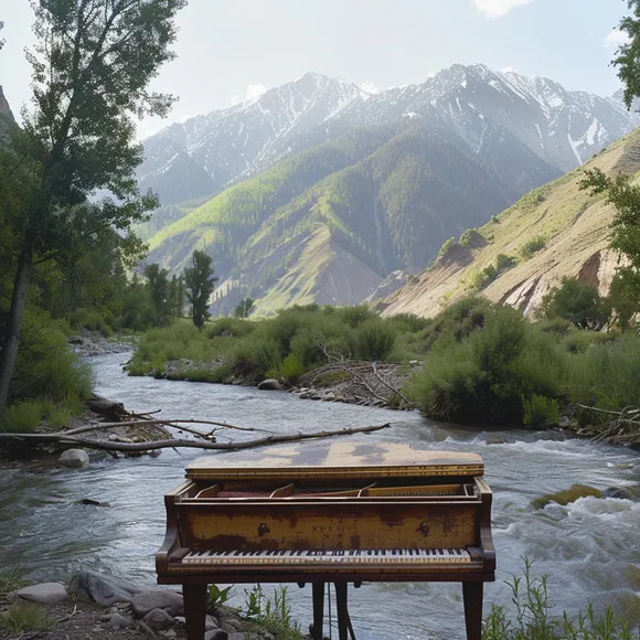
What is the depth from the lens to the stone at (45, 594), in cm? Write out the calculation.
Edge pixels: (15, 593), (67, 593)
Real size across the view ≈ 39.1 cm
Size in the image = 67 - 15 = 52 px
Focal length ≈ 700 px
Distance = focal length * real size / size in the image = 700 * 39.1 / 52 = 526.3 cm
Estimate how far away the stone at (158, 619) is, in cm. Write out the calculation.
Edge pixels: (149, 611), (167, 629)
Real size across the view ≈ 17.5 cm
Size in the image = sqrt((167 - 149)^2 + (629 - 611)^2) = 25 px
Distance = focal length * real size / size in the image = 700 * 17.5 / 25 = 490.0 cm
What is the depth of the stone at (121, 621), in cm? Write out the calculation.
Edge pixels: (108, 622), (131, 621)
Real size across the view ≈ 15.6 cm
Size in the image = sqrt((131 - 108)^2 + (622 - 621)^2) = 23 px
Distance = focal length * real size / size in the image = 700 * 15.6 / 23 = 474.8 cm
